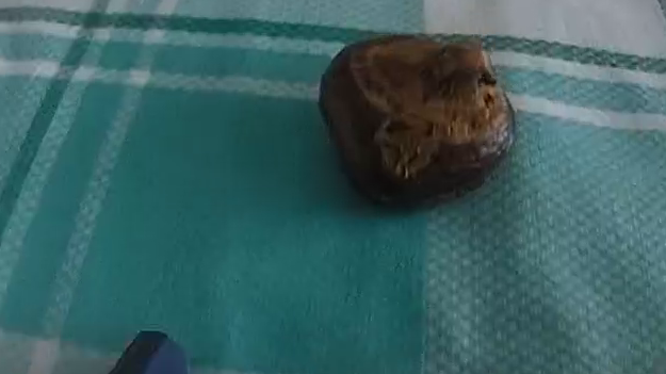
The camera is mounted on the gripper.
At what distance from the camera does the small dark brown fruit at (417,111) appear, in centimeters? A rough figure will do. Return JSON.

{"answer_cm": 13}

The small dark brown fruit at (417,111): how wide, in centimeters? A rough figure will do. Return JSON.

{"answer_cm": 4}

